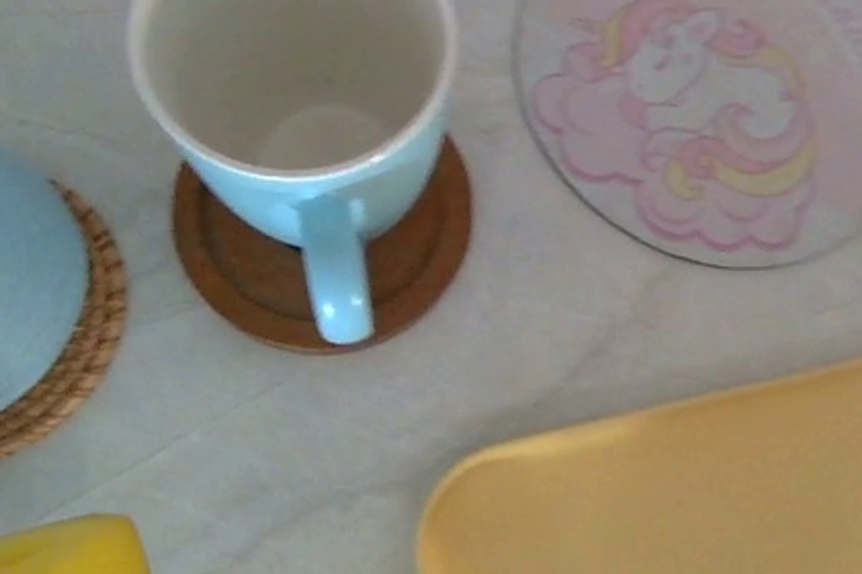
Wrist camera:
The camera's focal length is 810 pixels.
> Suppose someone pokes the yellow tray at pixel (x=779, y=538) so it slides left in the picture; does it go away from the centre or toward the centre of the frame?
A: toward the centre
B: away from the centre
A
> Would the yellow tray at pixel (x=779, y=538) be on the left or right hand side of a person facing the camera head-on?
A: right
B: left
B
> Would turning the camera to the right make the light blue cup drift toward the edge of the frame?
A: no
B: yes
B
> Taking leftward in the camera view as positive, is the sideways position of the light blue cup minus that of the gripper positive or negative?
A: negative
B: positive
B
